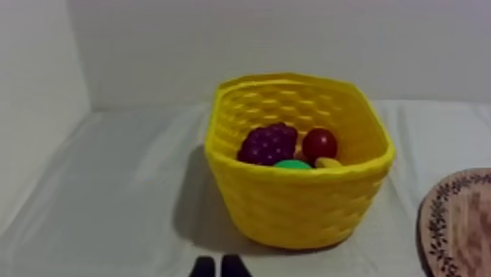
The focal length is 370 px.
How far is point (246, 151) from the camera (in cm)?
44.3
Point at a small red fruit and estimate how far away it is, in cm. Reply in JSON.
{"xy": [318, 143], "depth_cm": 45.5}
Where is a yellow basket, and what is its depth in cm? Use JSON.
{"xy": [297, 205], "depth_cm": 30.1}
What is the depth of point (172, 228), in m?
0.41
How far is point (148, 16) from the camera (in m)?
0.61
